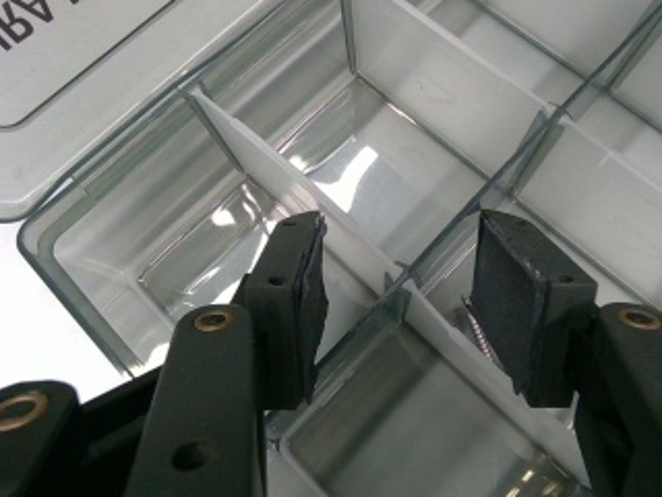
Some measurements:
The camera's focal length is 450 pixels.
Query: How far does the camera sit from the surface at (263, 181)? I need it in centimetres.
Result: 13.4
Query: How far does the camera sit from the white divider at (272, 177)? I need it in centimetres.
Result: 12.5
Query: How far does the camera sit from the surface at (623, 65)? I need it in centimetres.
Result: 11.9
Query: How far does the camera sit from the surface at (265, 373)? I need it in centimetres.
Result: 7.1
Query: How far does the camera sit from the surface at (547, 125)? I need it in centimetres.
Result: 9.1
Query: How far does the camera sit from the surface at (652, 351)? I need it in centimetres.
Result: 5.7
